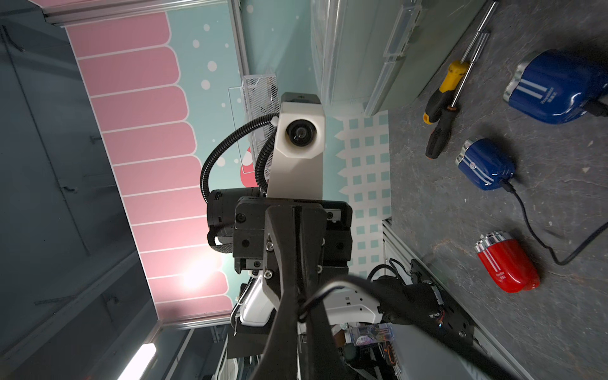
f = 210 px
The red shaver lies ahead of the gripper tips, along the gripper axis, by 150 mm.
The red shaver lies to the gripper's right.
